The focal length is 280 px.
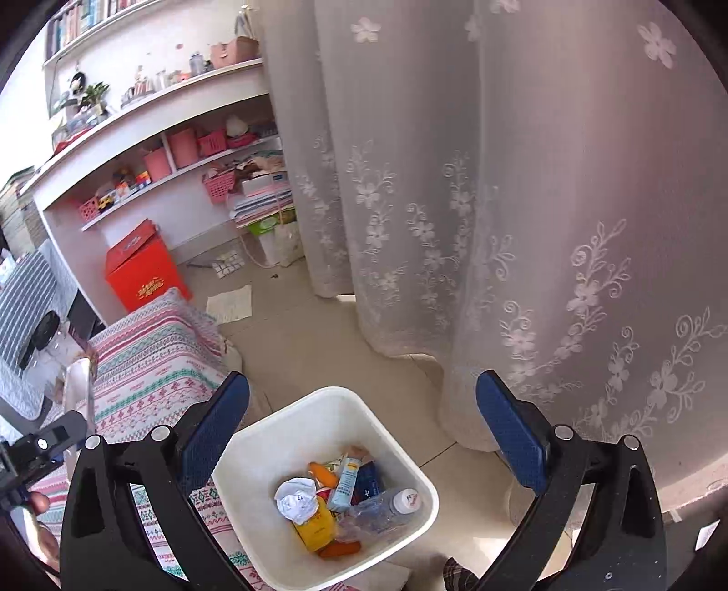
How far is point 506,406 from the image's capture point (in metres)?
0.079

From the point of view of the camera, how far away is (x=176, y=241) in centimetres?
110.2

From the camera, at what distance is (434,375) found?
63.1 centimetres

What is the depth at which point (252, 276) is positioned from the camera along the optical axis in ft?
3.308

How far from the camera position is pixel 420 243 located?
434mm

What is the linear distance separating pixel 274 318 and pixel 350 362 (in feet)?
0.983

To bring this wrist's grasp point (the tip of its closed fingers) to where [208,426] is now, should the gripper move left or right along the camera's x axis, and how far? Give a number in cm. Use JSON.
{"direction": "left", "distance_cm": 5.0}

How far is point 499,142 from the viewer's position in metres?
0.164

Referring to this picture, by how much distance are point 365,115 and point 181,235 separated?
1176mm

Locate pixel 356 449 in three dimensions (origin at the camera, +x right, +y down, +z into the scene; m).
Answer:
(-0.014, 0.264, 0.434)

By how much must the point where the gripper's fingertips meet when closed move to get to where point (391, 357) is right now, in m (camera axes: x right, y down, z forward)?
(0.066, 0.112, 0.552)

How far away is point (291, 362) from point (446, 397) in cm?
43.9

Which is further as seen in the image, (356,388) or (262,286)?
(262,286)

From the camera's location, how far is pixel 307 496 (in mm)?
335

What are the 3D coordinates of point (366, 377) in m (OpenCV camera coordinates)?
(0.005, 0.192, 0.651)

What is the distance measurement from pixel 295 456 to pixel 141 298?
0.841 metres

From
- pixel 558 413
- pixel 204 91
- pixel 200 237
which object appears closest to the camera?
pixel 558 413

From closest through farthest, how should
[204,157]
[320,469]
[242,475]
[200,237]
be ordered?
1. [242,475]
2. [320,469]
3. [204,157]
4. [200,237]

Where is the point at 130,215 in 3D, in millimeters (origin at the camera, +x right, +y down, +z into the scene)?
(-1049, -366, 885)

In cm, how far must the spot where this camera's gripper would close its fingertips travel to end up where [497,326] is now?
17.0

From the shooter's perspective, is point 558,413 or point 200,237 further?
point 200,237

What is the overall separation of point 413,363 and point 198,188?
1.149 metres

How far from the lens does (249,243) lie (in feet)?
3.895

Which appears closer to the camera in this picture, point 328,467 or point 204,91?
point 328,467

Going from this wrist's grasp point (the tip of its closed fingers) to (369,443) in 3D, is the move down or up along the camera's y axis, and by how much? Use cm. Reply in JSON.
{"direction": "down", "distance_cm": 17.9}

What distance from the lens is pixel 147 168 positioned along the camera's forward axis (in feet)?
2.483

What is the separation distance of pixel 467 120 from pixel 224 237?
1.244 metres
